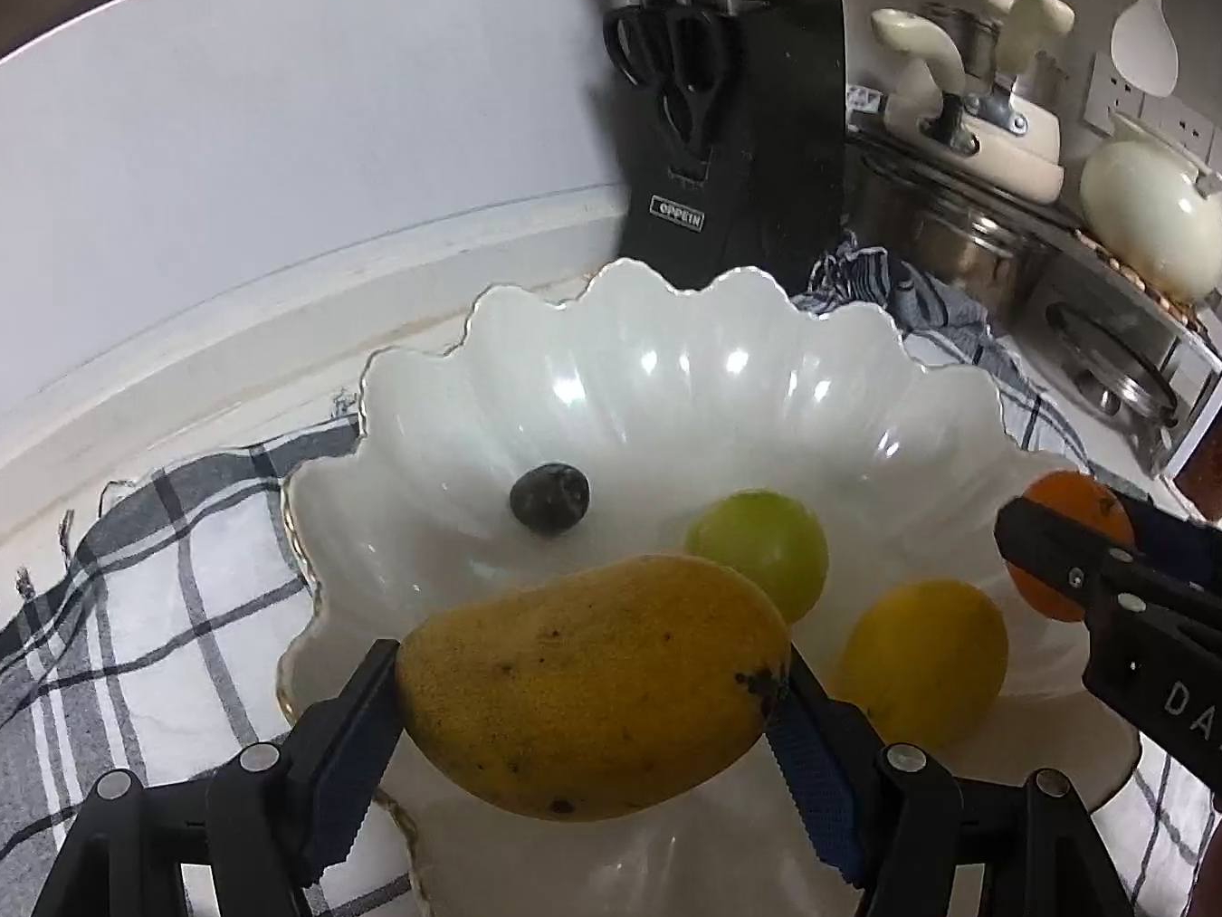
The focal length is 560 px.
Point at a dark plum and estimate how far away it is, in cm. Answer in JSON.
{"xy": [550, 498], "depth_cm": 20.3}
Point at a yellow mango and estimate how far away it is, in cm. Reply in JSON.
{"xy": [589, 688], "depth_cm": 8.6}
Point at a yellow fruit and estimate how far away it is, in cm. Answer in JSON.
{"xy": [924, 661], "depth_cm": 13.1}
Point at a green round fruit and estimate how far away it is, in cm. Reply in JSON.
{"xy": [757, 552], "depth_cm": 16.4}
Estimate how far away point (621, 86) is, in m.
0.303
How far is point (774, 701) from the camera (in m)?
0.091
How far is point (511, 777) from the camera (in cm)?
8.5
